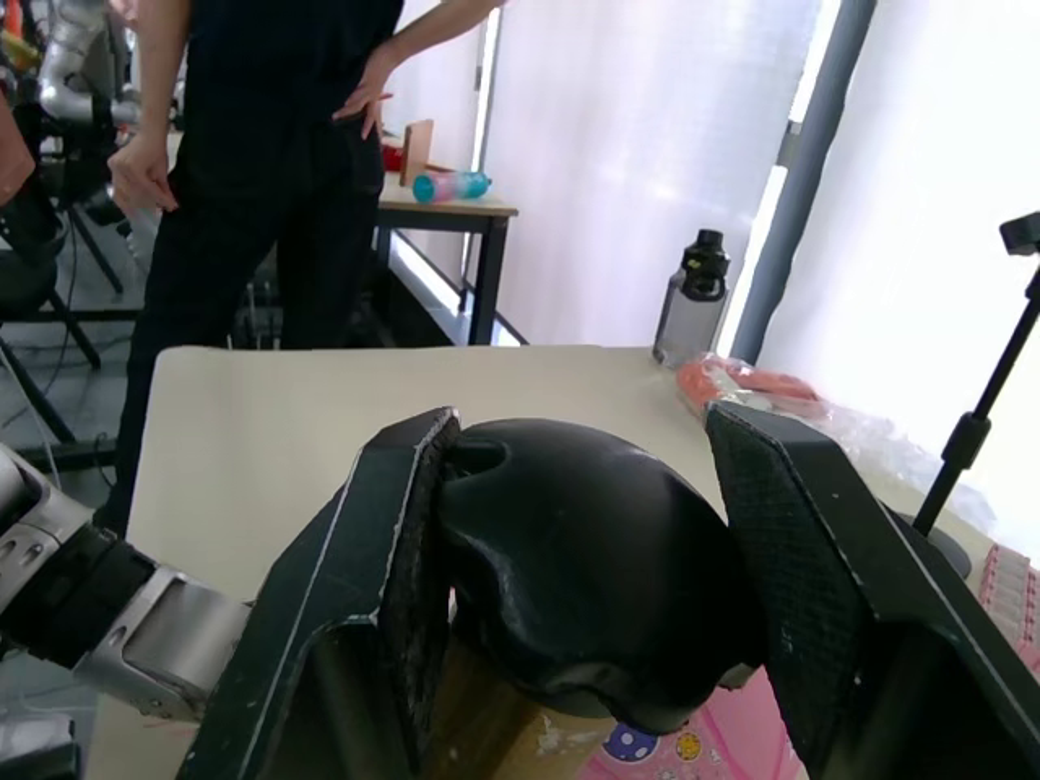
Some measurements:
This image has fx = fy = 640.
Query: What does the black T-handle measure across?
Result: I'd estimate 4.4 cm.
